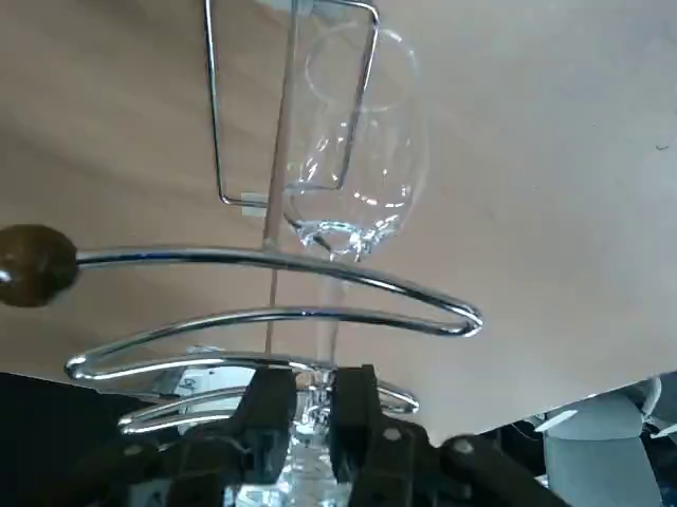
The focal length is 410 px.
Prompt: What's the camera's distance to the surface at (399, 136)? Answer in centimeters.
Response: 36.1 cm

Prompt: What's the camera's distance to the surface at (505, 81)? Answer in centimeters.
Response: 32.5 cm

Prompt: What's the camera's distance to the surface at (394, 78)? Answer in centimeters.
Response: 32.0 cm

